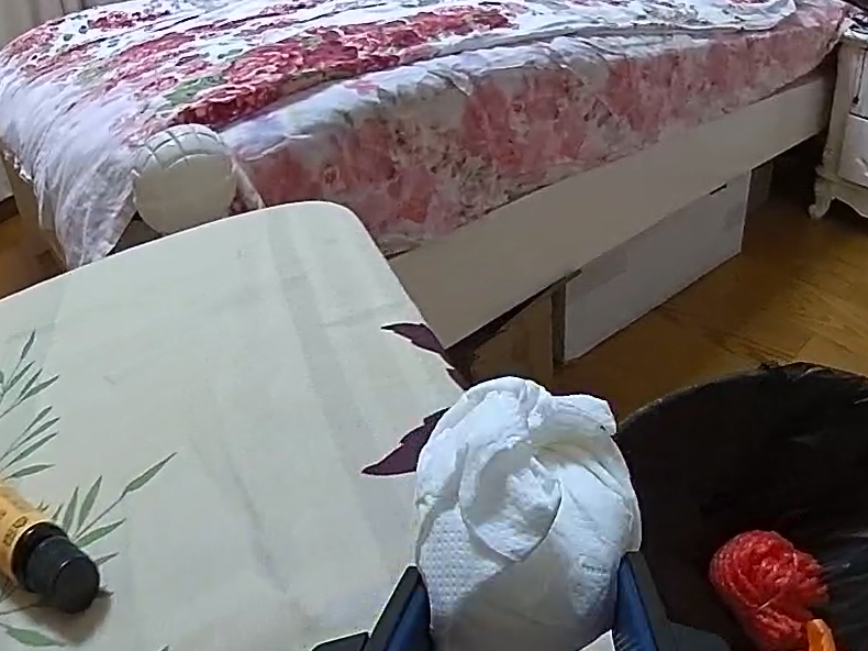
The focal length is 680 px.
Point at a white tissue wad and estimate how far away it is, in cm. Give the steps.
Pixel: (527, 518)
Endpoints: (415, 534), (640, 534)
Apparent size = 640 - 415 = 225 px
Real size ≈ 3.7 cm
Distance = focal length · real size / apparent size = 680 · 3.7 / 225 = 11.2 cm
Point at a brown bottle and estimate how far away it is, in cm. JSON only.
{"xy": [33, 552], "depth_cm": 15.8}
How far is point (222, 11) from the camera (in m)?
1.112
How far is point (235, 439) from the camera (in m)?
0.220
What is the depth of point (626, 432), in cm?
31.6
